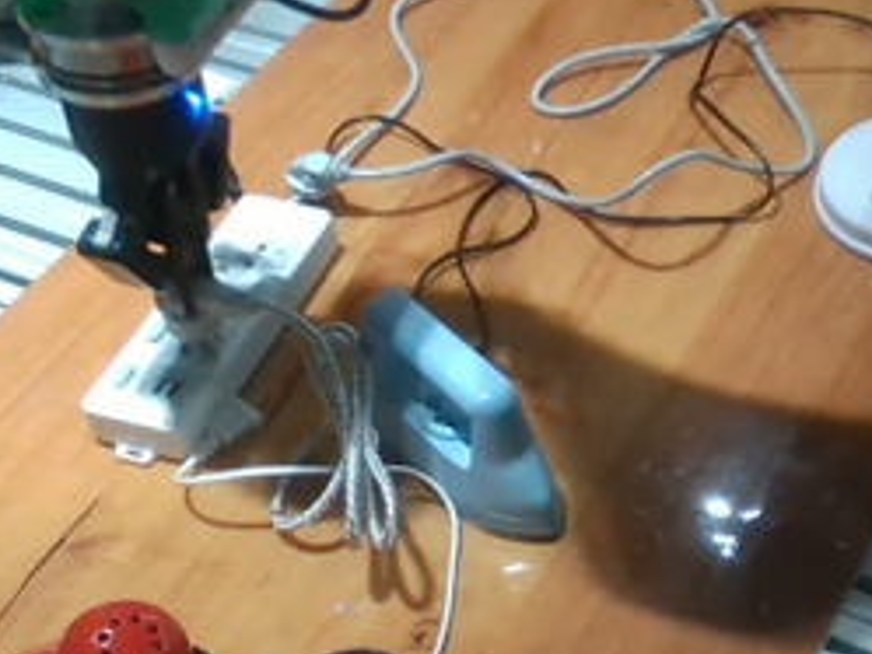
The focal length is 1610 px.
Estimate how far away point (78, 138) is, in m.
0.858
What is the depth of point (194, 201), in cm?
93.7
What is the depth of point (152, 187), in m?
0.890
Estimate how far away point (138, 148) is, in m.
0.851
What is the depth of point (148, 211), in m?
0.894
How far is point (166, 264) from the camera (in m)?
0.925
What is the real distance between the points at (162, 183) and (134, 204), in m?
0.021
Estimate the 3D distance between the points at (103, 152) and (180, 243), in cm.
12.4
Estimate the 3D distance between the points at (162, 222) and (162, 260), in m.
0.028
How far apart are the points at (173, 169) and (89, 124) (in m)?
0.070
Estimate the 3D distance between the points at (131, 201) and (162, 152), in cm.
3.6
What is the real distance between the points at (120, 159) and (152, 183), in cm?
3.5
